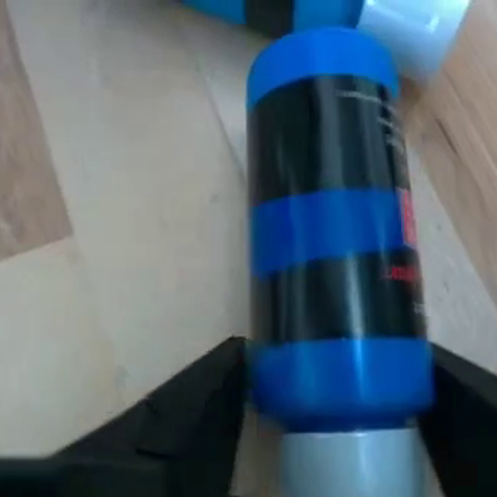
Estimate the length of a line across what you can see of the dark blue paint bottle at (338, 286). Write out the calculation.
True size ≈ 2.8 cm
Endpoints: (252, 288), (418, 285)
Apparent size = √((418 - 252)² + (288 - 285)²) = 166 px
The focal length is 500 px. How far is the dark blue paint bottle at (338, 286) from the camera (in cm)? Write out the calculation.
Distance = focal length × true size / apparent size = 500 × 2.8 / 166 = 8.4 cm
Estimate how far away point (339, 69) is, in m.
0.090
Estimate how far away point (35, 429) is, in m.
0.098
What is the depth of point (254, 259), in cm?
8.9
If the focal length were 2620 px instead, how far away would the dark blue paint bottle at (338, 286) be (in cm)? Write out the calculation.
Distance = focal length × true size / apparent size = 2620 × 2.8 / 166 = 44.2 cm
